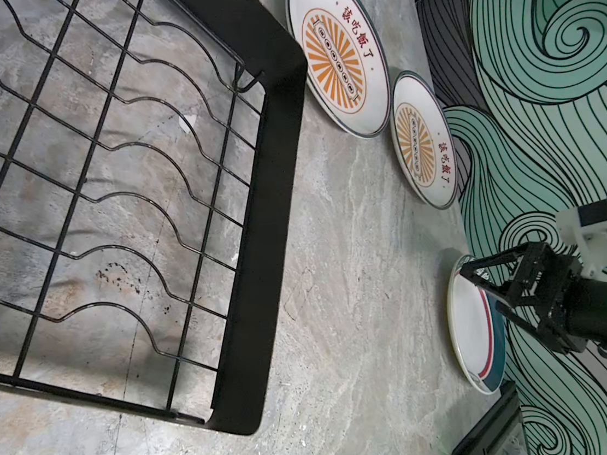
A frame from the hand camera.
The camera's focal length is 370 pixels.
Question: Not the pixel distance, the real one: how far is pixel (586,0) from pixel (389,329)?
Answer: 57.7 centimeters

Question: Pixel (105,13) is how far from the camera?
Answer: 25.7 centimeters, roughly.

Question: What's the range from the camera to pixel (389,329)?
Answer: The camera is 46.6 centimeters from pixel (389,329).

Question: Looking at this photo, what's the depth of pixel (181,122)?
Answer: The depth is 28.8 centimeters.

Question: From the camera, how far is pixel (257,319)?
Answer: The depth is 23.4 centimeters.

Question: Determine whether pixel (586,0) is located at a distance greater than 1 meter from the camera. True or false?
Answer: false

